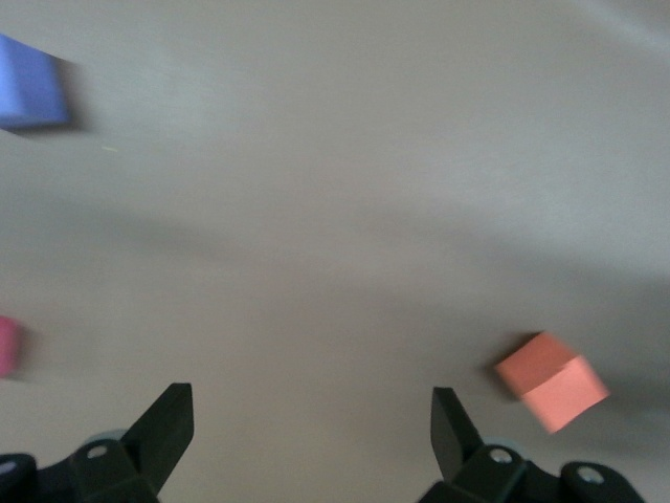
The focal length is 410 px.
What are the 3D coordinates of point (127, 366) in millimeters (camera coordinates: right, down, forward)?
(-223, 117, 426)

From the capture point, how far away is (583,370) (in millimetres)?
376

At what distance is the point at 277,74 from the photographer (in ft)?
1.209

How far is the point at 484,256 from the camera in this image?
1.369ft

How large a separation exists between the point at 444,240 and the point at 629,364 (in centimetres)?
26.4

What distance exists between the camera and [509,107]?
15.15 inches

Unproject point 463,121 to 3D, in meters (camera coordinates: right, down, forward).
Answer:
(0.119, -0.129, 0.386)

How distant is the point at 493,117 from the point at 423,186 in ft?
0.301

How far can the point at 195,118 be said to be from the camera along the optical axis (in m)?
0.374

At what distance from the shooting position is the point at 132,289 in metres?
0.408

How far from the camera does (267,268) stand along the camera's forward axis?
409 mm

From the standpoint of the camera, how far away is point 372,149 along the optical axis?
38.8 cm

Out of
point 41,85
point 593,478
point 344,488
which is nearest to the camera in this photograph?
point 593,478

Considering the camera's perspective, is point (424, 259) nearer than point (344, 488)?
Yes

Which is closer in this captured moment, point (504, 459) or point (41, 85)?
point (504, 459)

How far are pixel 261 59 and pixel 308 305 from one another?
0.783 feet

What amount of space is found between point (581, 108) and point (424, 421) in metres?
0.364
